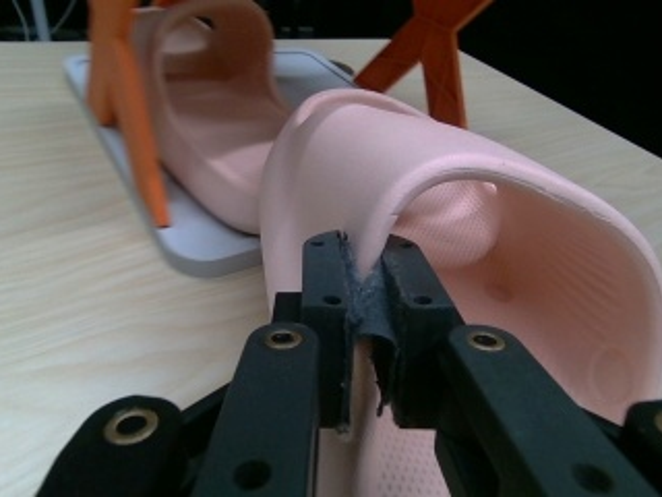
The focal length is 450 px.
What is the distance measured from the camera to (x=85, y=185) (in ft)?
0.830

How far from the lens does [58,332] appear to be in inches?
7.09

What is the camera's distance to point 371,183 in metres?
0.111

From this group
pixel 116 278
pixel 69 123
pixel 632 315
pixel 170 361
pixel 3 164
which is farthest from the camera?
pixel 69 123

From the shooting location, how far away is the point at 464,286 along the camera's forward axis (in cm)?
19.2

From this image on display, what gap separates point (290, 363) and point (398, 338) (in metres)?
0.023

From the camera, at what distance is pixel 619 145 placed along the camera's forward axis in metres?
0.479

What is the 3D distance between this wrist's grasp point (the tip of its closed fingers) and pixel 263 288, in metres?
0.117

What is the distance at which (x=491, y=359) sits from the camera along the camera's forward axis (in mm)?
67

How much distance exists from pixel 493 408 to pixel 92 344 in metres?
0.171

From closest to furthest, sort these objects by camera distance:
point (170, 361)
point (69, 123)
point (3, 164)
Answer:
point (170, 361) → point (3, 164) → point (69, 123)

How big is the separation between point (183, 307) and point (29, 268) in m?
0.074

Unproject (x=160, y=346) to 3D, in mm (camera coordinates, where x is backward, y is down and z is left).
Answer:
(-185, 41, 72)

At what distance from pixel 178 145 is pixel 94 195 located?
0.059m

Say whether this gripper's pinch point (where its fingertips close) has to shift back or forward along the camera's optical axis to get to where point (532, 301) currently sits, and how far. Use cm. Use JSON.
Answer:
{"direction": "forward", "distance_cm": 5.9}

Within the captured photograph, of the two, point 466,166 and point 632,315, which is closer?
point 466,166

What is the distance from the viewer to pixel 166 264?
0.221m

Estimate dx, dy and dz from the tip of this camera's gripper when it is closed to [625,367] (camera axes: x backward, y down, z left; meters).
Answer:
(-0.020, 0.028, -0.079)

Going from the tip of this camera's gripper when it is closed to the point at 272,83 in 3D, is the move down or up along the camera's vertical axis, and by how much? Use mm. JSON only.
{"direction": "up", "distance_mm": 115}

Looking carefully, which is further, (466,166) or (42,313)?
(42,313)

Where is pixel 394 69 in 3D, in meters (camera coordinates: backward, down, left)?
(-0.379, -0.151, -0.053)

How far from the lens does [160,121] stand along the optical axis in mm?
245

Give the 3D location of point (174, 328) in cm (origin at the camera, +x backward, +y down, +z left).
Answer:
(-19.4, 3.5, 6.8)

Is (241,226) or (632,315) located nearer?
(632,315)

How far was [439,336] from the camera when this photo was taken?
0.077 meters

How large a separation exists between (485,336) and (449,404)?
13mm

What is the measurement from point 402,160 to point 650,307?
0.252 ft
